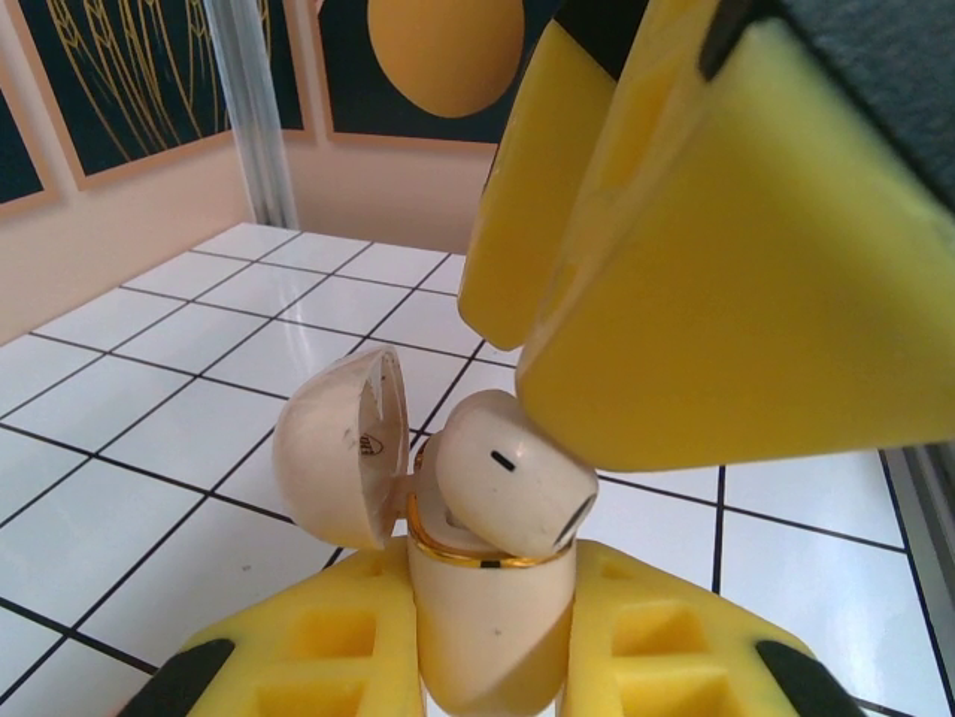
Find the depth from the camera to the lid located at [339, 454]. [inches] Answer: Approximately 2.6 in
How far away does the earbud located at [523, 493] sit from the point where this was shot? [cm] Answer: Approximately 6.1 cm
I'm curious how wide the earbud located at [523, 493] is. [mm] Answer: Approximately 13 mm
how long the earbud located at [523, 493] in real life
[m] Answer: Approximately 0.019 m
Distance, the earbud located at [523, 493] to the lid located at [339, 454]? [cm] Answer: Approximately 2.1 cm
